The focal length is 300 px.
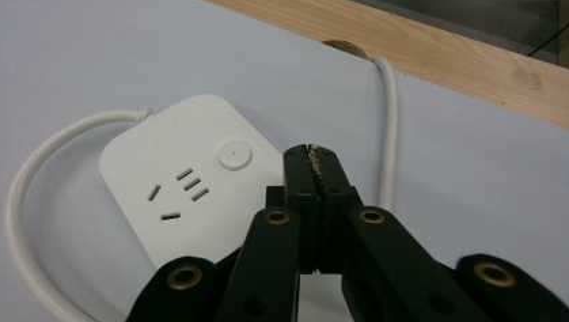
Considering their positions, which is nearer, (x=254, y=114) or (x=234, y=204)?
(x=234, y=204)

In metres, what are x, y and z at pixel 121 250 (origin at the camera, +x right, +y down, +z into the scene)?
(-0.079, 0.043, 0.141)

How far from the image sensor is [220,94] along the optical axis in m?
0.194

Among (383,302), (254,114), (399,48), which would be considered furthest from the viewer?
(399,48)

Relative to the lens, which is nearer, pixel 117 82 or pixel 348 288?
pixel 348 288

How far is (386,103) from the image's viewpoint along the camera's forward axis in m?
0.195

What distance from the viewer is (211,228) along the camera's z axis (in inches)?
4.46

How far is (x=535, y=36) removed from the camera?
129.9 centimetres

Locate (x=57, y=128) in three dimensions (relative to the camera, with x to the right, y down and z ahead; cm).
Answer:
(-13.7, -2.0, 17.6)

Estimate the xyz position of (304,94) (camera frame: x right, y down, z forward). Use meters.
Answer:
(0.014, -0.044, 0.197)

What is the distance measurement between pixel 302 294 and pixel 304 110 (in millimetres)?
108

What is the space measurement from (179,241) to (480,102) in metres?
0.205

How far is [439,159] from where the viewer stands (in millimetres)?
175

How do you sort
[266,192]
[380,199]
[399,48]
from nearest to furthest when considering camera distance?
1. [266,192]
2. [380,199]
3. [399,48]

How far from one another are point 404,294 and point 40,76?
250 mm

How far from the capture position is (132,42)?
218 mm

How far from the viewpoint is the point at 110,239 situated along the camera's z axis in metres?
0.144

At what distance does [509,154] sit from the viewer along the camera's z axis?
0.179m

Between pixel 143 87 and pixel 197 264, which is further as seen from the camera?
pixel 143 87

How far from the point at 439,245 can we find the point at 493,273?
99mm

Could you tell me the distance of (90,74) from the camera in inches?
7.87

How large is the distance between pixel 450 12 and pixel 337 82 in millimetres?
1509

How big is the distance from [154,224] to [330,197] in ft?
0.246
